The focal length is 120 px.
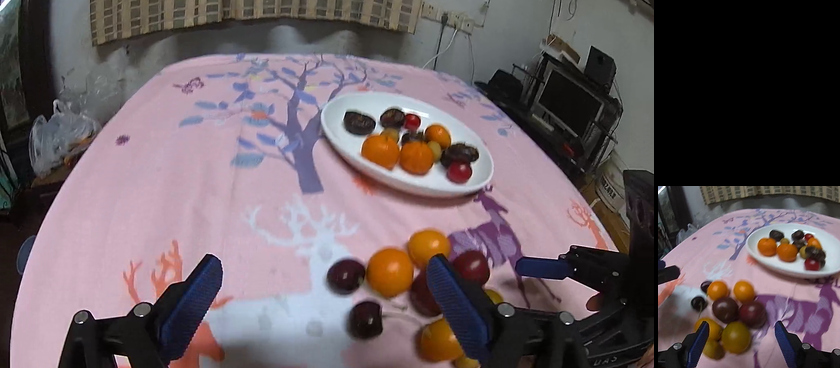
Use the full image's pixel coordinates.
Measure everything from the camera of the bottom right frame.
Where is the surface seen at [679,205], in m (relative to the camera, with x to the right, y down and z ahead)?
(-0.872, -0.979, 1.140)

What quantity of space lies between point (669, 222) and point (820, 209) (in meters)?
1.874

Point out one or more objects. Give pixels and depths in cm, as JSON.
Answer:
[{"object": "white plate", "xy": [835, 253], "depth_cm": 23.3}]

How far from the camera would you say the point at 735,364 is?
0.122 meters

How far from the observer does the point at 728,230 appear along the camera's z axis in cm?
45.4

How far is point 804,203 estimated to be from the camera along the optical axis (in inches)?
31.15

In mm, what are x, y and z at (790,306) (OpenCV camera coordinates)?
(65, 44, 171)

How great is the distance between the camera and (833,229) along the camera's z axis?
362 millimetres

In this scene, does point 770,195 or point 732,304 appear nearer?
point 732,304

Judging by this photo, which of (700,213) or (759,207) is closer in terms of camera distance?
(759,207)

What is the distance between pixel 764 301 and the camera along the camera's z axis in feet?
0.614

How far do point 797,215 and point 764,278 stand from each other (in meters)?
0.429

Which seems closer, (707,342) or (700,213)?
(707,342)

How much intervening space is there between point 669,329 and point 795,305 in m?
0.230

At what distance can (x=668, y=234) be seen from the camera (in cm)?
152.6

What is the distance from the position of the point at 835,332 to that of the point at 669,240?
219.4 cm

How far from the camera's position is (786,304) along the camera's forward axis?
17.5 centimetres

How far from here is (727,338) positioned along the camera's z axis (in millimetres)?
124
